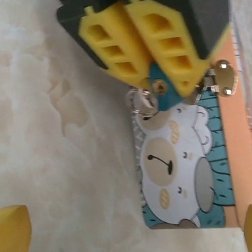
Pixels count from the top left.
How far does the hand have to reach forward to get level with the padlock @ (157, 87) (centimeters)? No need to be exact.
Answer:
6 cm
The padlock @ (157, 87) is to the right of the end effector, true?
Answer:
Yep
